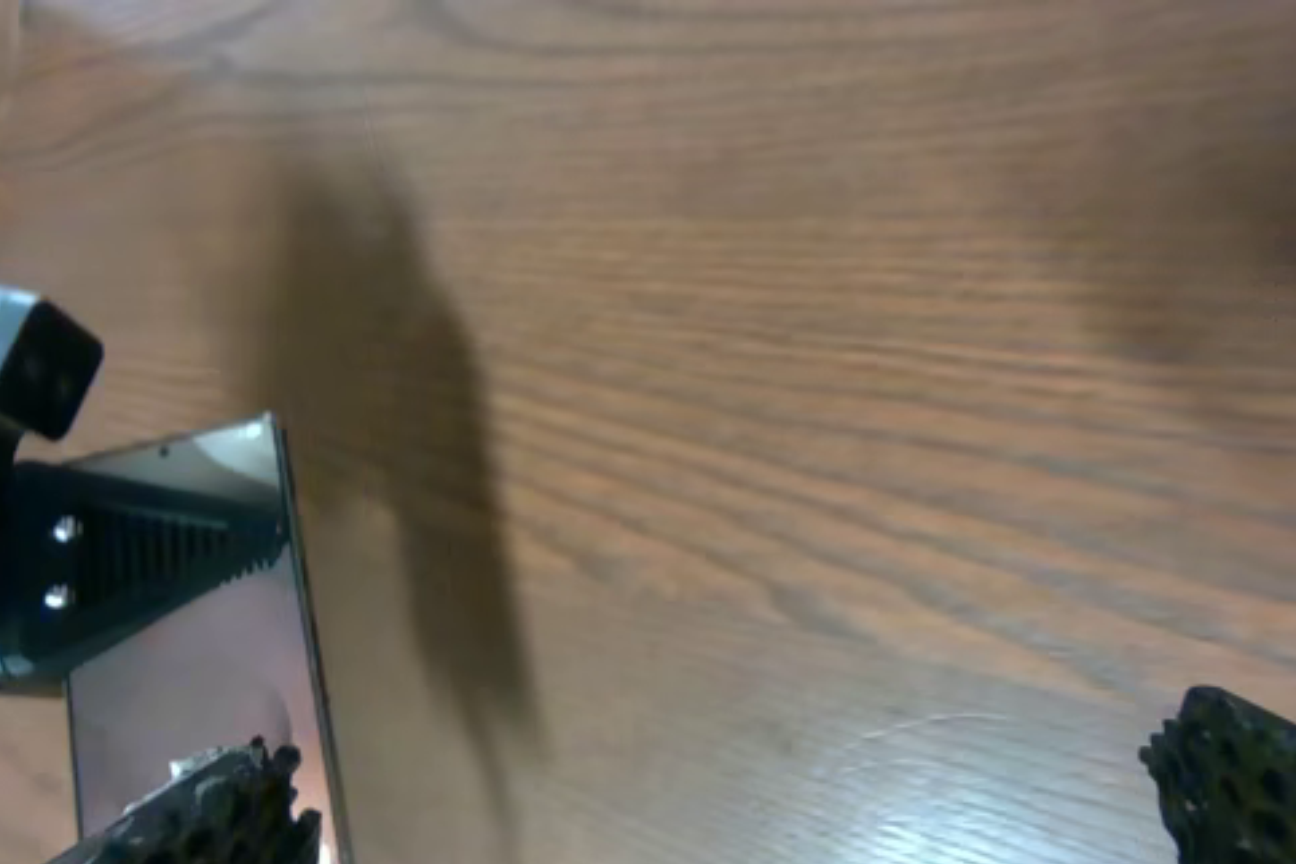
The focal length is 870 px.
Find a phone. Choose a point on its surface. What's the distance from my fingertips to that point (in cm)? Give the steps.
Where the fingertips would meet: pixel (696, 798), depth ~ 9.5 cm
Phone: pixel (207, 682), depth ~ 27.8 cm
Ahead = object depth - fingertip depth = 27.8 - 9.5 = 18.3 cm
Right of the fingertips ~ -15.7 cm
Down from the fingertips ~ 3.1 cm
Straight-line distance = sqrt(ahead**2 + right**2 + down**2) = sqrt(18.3**2 + (-15.7)**2 + 3.1**2) = 24.3 cm
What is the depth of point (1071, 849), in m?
0.223
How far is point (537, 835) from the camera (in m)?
0.315
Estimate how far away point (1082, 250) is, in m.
0.241
